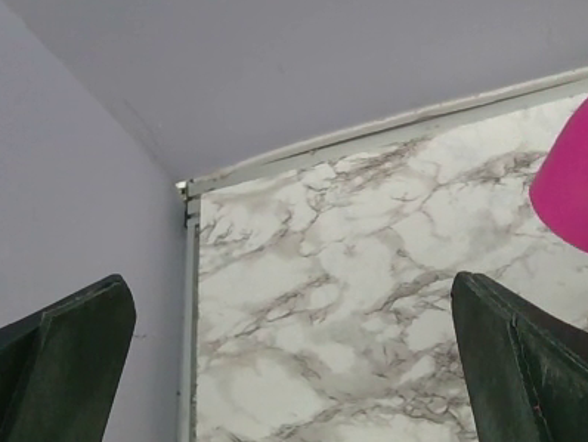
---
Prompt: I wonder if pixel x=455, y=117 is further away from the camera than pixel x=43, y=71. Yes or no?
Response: Yes.

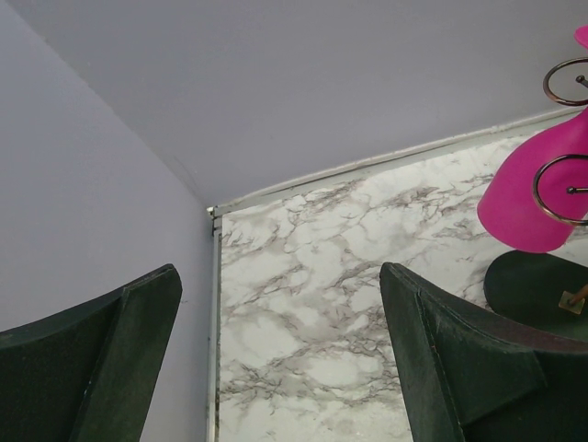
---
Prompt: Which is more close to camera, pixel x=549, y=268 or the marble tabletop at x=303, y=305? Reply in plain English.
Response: Pixel x=549, y=268.

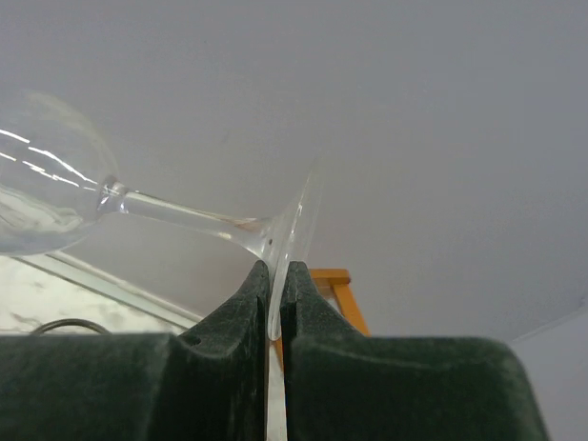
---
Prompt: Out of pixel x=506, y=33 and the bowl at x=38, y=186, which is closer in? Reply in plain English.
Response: Should be the bowl at x=38, y=186.

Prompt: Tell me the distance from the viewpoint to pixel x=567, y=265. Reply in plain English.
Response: It's 18.8 inches away.

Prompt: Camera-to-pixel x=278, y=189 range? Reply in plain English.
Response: Around 17.8 inches.

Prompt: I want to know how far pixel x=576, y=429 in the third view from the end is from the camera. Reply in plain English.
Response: The depth is 3.1 inches.

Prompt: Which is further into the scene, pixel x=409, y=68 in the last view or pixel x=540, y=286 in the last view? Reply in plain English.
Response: I think pixel x=540, y=286 in the last view.

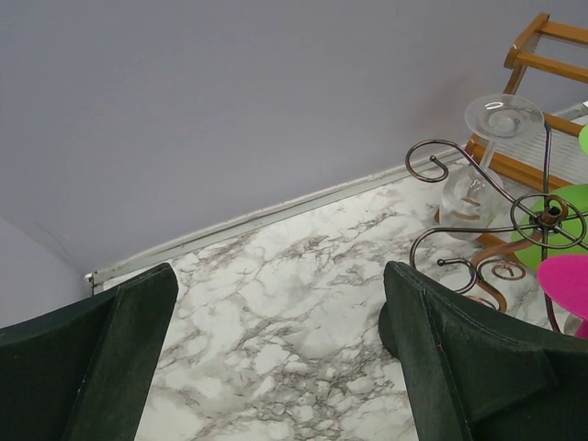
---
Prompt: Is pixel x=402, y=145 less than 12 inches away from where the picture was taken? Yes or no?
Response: No.

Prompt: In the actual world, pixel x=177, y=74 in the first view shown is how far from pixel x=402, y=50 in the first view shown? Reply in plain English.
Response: 10.3 inches

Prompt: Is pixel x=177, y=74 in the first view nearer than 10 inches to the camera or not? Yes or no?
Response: No.

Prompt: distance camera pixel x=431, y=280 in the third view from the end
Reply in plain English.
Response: The camera is 22.7 inches from pixel x=431, y=280 in the third view from the end.

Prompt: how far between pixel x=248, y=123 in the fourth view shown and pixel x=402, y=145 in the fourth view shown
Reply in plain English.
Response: Somewhere around 13.3 inches.

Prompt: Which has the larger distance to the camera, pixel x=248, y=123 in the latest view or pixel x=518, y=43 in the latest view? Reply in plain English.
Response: I'd go with pixel x=248, y=123 in the latest view.

